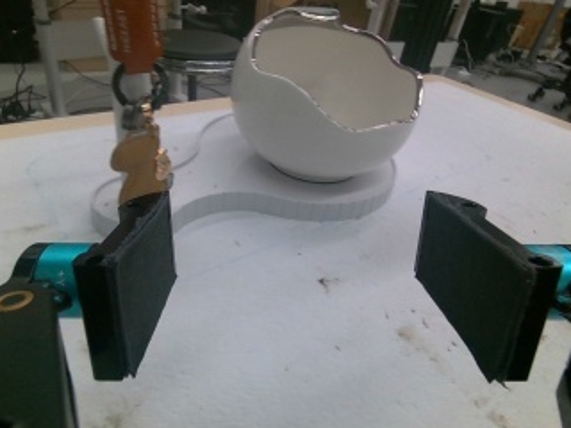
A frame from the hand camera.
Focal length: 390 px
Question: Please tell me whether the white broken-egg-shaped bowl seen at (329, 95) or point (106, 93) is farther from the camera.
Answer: Point (106, 93) is more distant.

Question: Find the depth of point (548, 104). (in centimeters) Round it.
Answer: I'd estimate 308 centimeters.

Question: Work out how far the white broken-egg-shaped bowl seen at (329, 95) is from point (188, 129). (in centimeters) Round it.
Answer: 13 centimeters or so.

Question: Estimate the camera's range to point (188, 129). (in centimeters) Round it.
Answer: 35 centimeters or so.

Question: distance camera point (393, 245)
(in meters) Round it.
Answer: I'd estimate 0.27 meters.

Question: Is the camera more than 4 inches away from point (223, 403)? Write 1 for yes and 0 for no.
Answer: 1

